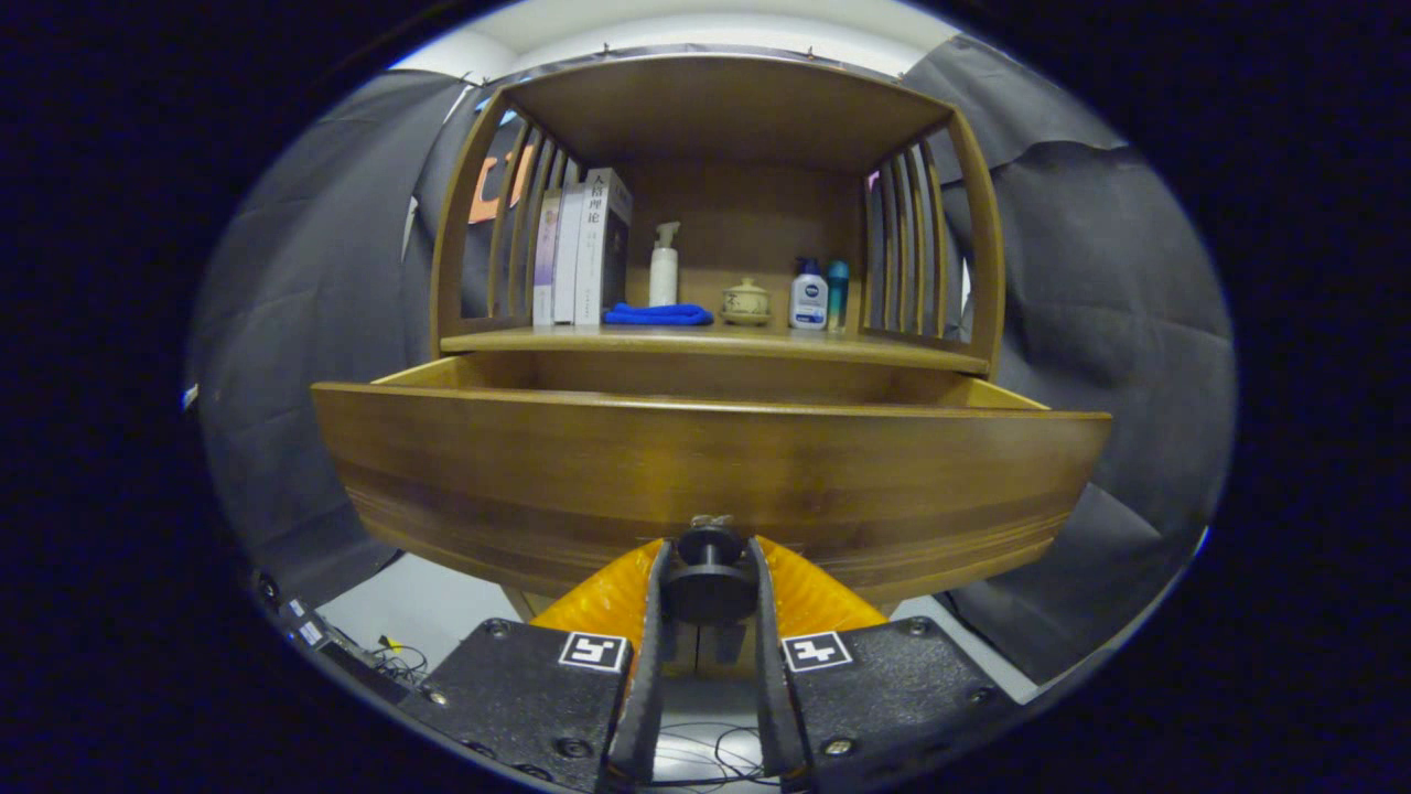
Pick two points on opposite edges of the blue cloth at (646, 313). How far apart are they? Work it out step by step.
Physical size ≈ 14.4 cm
Edge pixels: (606, 313), (712, 315)
Size in the image = √((712 − 606)² + (315 − 313)²) = 106 px
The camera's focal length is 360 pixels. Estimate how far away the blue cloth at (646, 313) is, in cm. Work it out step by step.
Distance from the camera = focal length × physical size ÷ size in the image = 360 × 14.4 ÷ 106 = 48.9 cm
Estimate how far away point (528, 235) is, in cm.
39.1
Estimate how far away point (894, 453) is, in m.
0.13
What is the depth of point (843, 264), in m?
0.53
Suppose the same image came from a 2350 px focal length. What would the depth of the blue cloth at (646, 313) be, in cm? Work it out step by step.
Distance from the camera = focal length × physical size ÷ size in the image = 2350 × 14.4 ÷ 106 = 319.2 cm
